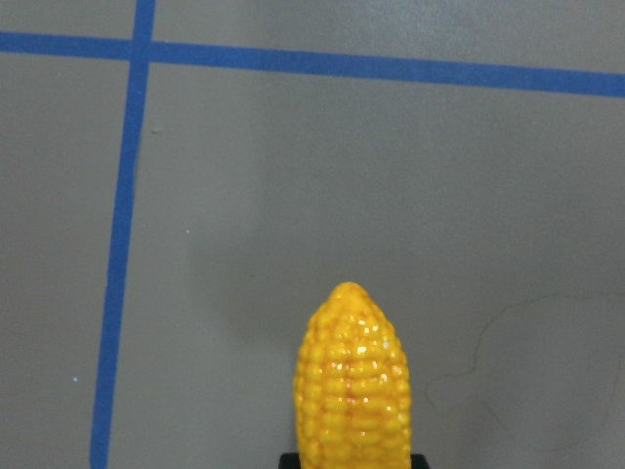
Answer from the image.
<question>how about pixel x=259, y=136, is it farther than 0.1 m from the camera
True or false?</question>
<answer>true</answer>
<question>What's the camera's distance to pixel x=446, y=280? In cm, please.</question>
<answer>about 20.7 cm</answer>
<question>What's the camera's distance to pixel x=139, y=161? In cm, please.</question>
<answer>about 22.2 cm</answer>
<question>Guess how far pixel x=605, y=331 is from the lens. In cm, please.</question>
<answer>about 19.9 cm</answer>
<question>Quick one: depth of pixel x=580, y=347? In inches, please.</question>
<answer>about 7.9 in</answer>
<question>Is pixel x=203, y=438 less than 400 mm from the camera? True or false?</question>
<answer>true</answer>
